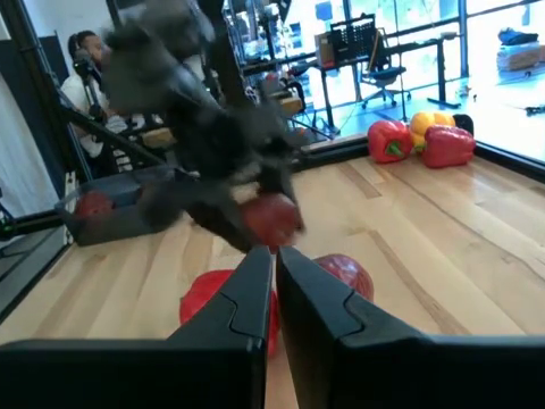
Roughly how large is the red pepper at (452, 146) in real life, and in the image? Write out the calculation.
Actual size ≈ 7.6 cm
Edges: (426, 146), (475, 146)
Apparent size = 475 - 426 = 49 px
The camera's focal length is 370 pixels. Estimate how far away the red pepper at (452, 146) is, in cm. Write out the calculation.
Depth = focal length × actual size / apparent size = 370 × 7.6 / 49 = 57.4 cm
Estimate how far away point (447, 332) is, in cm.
29.9
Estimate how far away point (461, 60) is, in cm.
402.9
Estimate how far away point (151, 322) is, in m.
0.404
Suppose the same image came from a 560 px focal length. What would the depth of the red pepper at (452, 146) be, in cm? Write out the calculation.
Depth = focal length × actual size / apparent size = 560 × 7.6 / 49 = 86.9 cm
